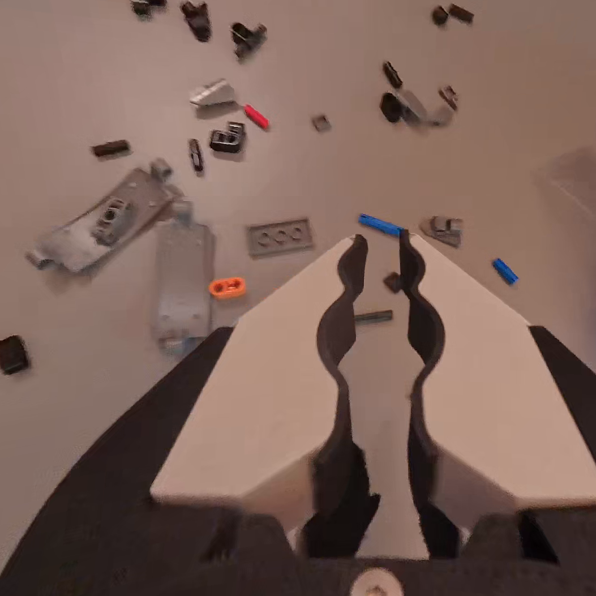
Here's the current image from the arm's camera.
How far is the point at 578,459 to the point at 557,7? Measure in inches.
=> 12.8 inches
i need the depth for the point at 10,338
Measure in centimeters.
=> 22.1 centimeters
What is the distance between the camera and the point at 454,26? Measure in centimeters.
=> 26.3 centimeters
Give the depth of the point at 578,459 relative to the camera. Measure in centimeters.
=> 6.2 centimeters
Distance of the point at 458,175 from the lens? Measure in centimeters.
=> 24.0 centimeters
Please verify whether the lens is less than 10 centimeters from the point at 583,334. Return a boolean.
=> false
